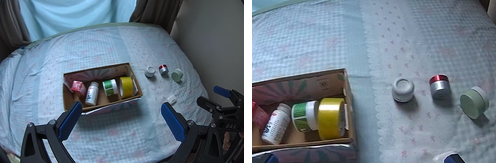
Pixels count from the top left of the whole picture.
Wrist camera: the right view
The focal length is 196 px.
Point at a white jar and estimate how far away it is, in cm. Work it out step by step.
Location: (403, 90)
Opposite edges: (403, 78), (403, 102)
Size in pixels = 102 - 78 = 24 px
Actual size ~ 5.9 cm
Distance from the camera = focal length * actual size / size in pixels = 196 * 5.9 / 24 = 48.2 cm
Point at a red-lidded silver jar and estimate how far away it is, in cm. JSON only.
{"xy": [439, 86], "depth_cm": 43.5}
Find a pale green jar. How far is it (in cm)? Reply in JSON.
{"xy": [474, 102], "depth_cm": 39.1}
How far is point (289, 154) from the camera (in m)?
0.384
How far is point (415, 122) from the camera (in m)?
0.452
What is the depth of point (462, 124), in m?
0.430
